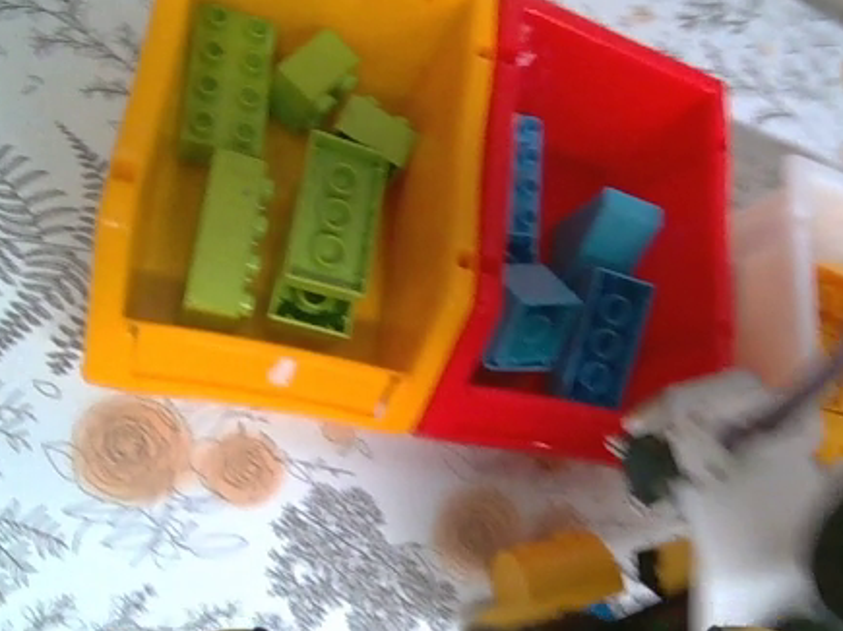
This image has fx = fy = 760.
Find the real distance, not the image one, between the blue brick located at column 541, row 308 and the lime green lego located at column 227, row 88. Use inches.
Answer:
~6.1 inches
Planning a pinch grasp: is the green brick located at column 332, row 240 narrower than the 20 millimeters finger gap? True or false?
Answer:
false
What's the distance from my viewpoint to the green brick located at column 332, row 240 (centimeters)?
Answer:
~29.5 centimeters
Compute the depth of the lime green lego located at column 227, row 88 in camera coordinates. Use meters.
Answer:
~0.300 meters
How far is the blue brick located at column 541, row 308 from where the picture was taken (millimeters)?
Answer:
~316 millimeters
